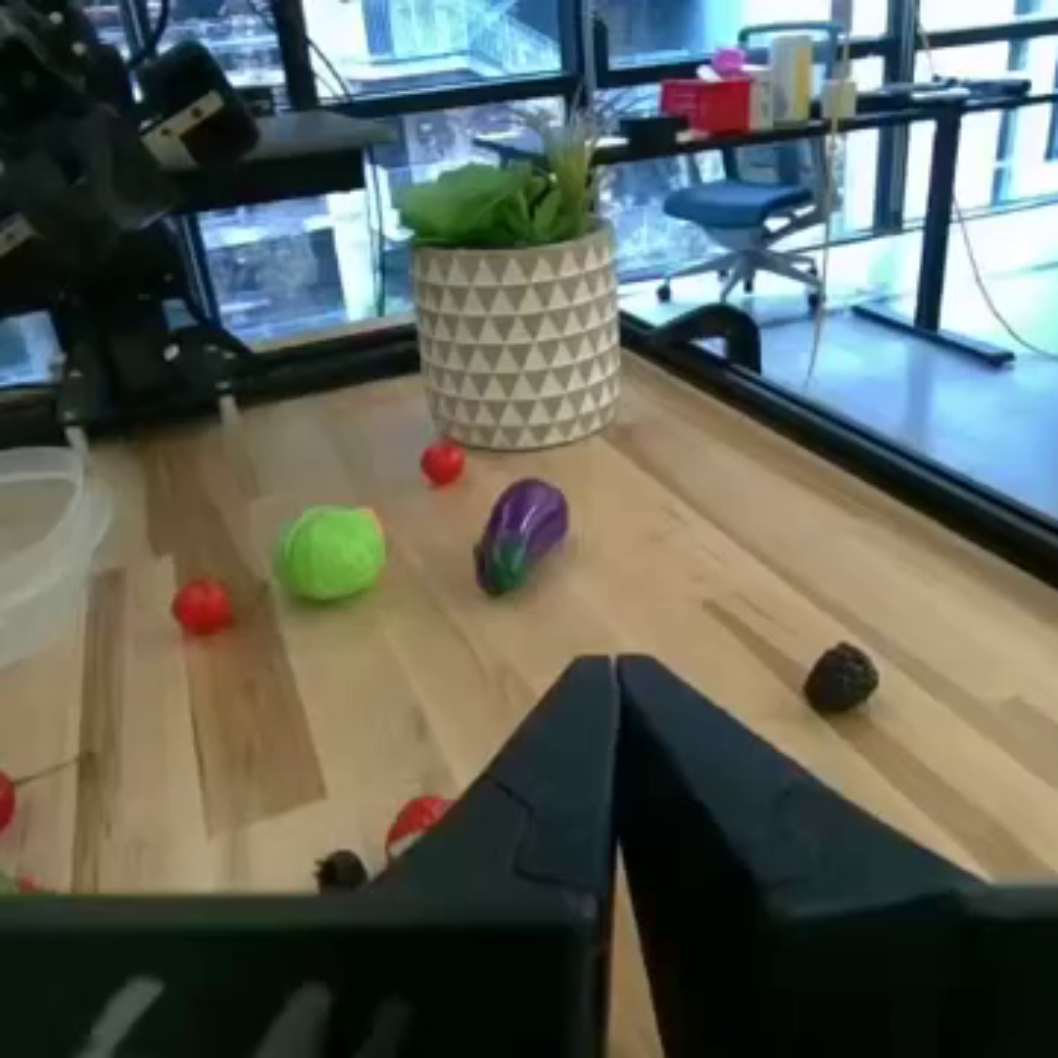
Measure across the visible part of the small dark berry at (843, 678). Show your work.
True span ≈ 2.7 cm
Edges: (814, 708), (866, 656)
Span in the image = √((866 - 814)² + (708 - 656)²) = 74 px
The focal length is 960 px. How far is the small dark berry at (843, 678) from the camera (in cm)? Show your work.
Distance from the camera = focal length · true span / span in the image = 960 · 2.7 / 74 = 35.0 cm
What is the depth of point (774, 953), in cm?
5.5
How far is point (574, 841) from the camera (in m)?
0.064
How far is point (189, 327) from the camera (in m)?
0.729
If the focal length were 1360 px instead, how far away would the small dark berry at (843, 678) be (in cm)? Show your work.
Distance from the camera = focal length · true span / span in the image = 1360 · 2.7 / 74 = 49.6 cm
